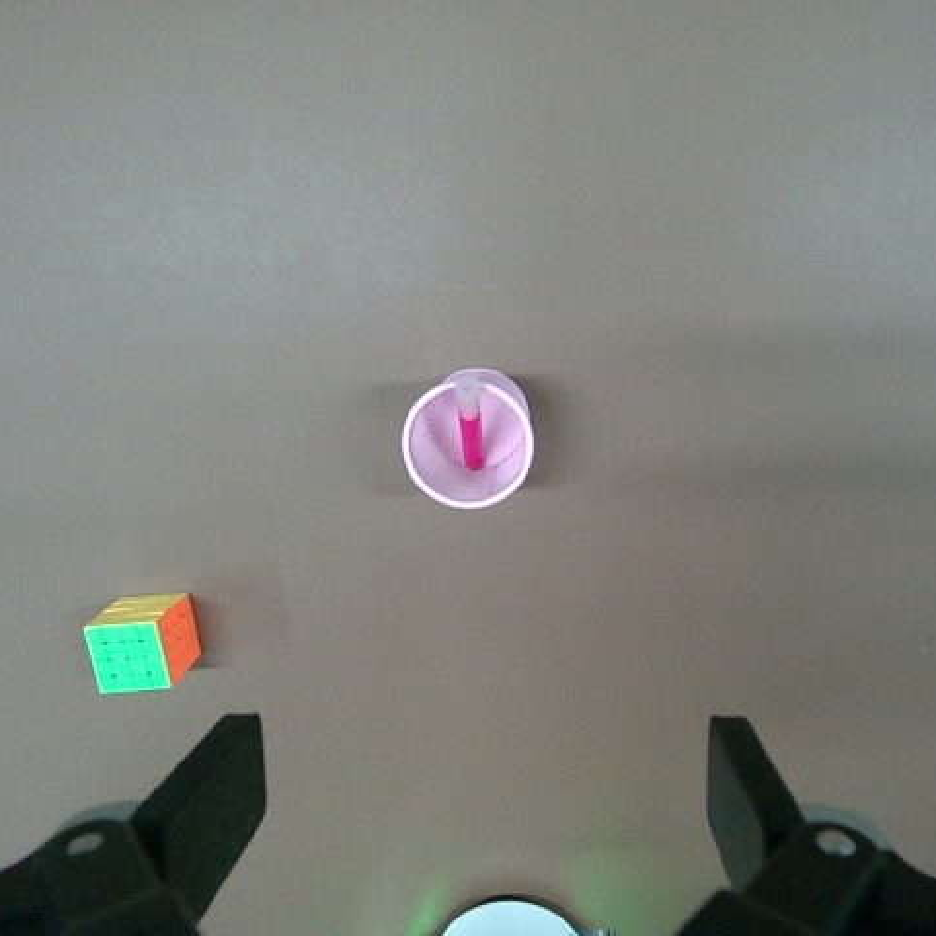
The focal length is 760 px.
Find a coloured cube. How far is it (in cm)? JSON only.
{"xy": [145, 642], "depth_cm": 59.6}
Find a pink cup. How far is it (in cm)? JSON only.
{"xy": [439, 472], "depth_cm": 56.9}
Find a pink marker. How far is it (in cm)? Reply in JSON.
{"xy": [465, 385], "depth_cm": 49.4}
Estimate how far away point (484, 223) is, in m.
0.572
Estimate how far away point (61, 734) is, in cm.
68.3
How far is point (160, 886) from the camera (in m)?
0.091
